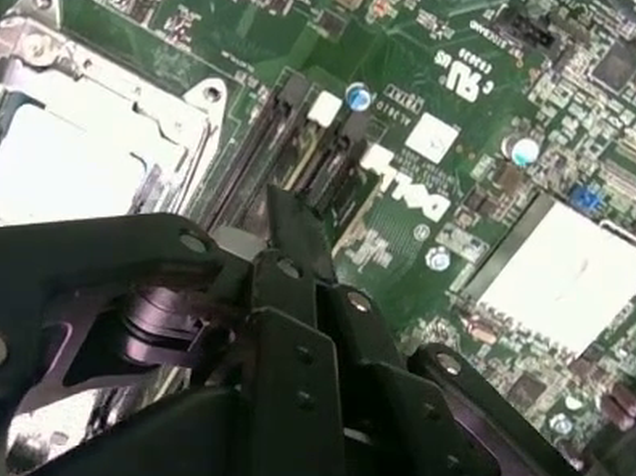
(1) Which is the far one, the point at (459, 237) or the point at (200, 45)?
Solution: the point at (459, 237)
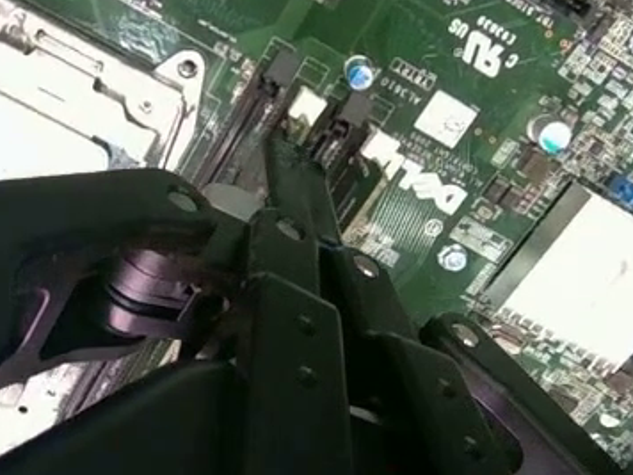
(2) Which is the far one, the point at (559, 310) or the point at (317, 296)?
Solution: the point at (559, 310)
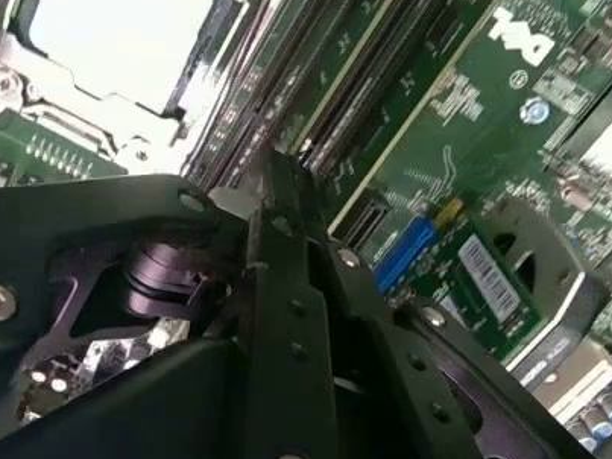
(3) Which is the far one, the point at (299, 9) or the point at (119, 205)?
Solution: the point at (299, 9)
